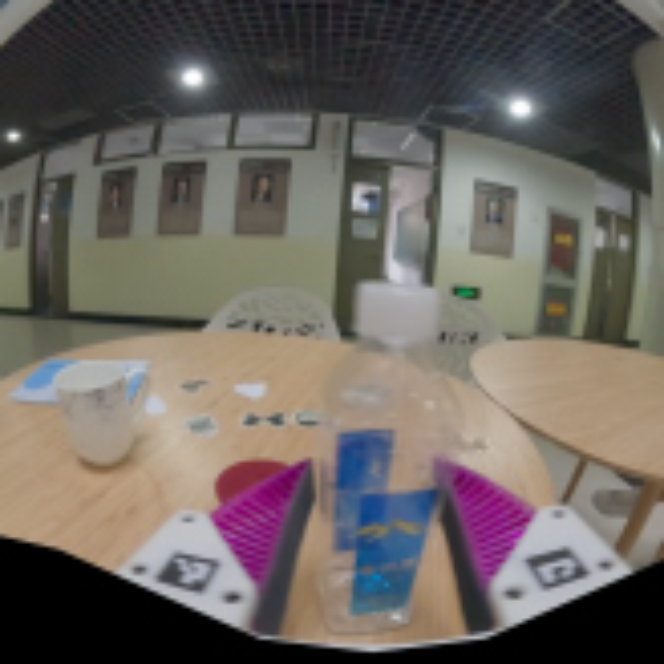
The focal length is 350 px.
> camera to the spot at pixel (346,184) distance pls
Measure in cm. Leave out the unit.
381.2
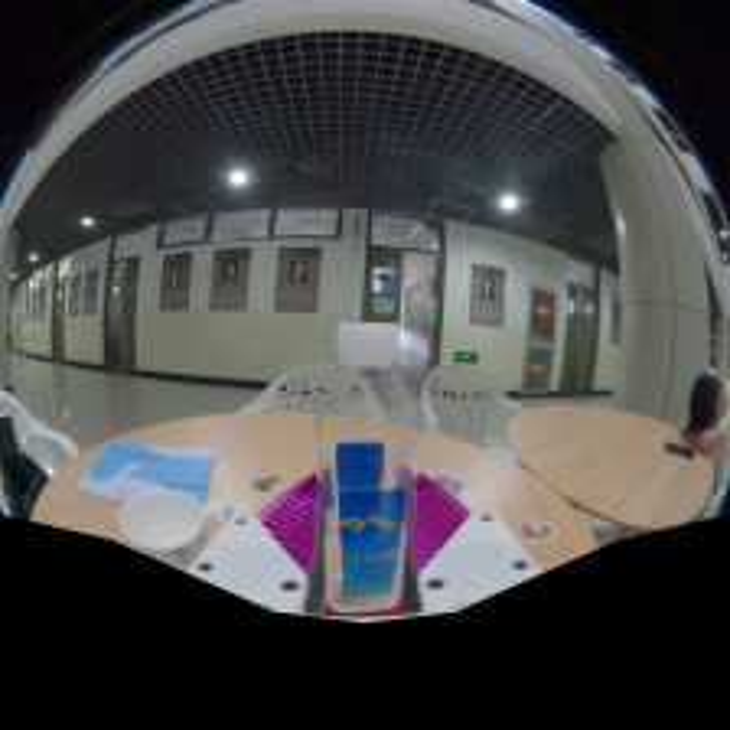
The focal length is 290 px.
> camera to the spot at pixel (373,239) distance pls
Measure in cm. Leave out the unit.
392.6
